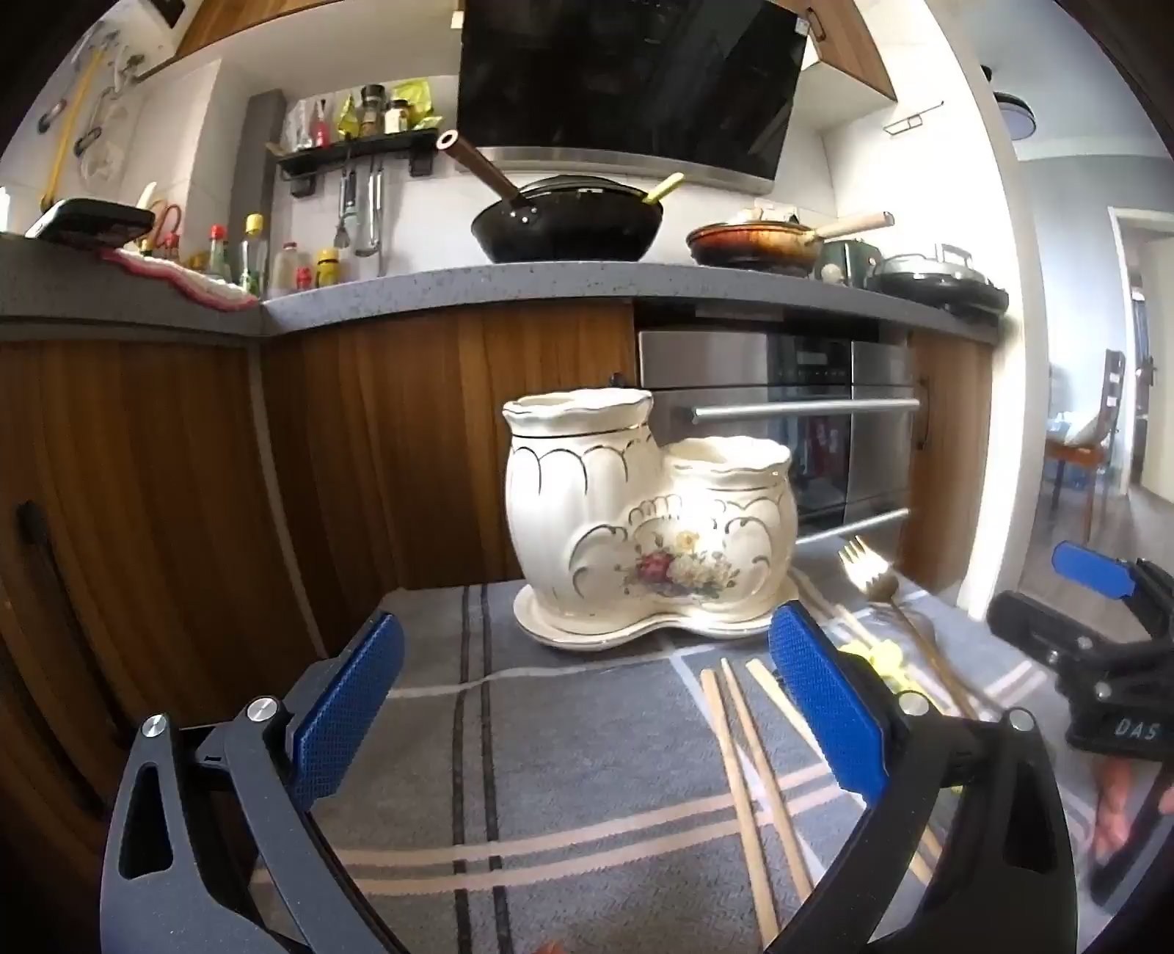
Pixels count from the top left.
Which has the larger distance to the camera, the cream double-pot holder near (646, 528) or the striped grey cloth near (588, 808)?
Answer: The cream double-pot holder is further.
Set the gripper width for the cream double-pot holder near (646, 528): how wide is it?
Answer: The cream double-pot holder near (646, 528): about 16.4 cm.
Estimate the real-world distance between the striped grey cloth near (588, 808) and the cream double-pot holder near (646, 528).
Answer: 14.2 cm
